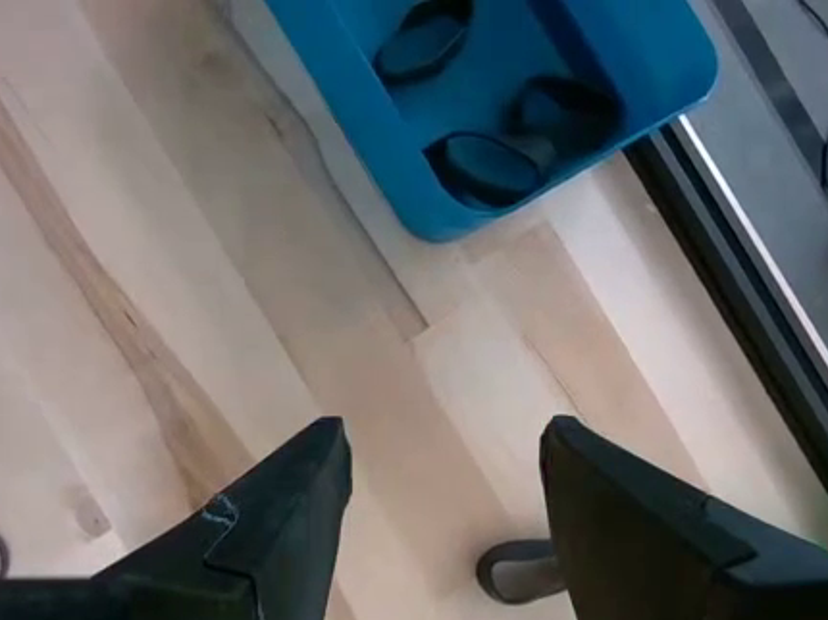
(1) The smooth blue basket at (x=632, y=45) — how far ahead of the fingertips along the approach axis?
Solution: 19.1 centimetres
(2) Looking at the image, is the smooth blue basket situated on the gripper's left or right?
Solution: Right
(3) vertical gripper-frame offset to the smooth blue basket?
Solution: Up 8.0 centimetres
